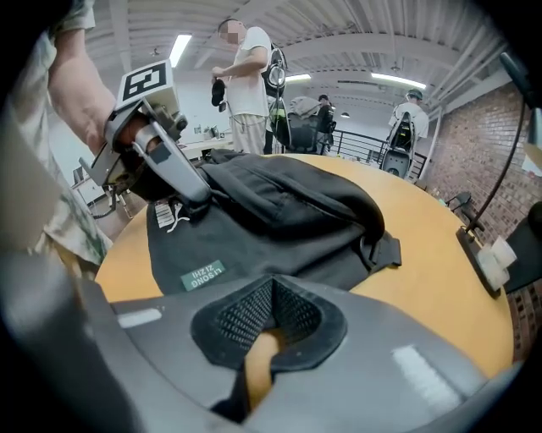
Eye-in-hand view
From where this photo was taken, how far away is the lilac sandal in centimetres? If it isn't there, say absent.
absent
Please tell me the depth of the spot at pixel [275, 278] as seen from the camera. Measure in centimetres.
9.8
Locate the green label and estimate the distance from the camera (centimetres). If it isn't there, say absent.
[201, 273], 9.1cm
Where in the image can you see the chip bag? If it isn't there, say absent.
absent
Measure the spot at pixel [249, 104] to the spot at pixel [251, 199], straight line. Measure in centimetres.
95.5
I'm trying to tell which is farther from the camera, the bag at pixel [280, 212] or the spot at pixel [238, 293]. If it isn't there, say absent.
bag at pixel [280, 212]
